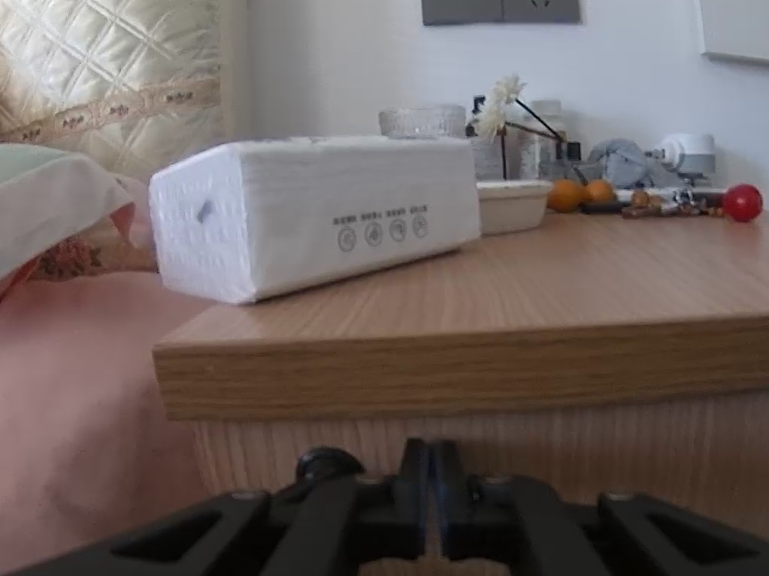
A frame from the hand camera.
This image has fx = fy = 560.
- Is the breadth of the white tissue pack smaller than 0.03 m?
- No.
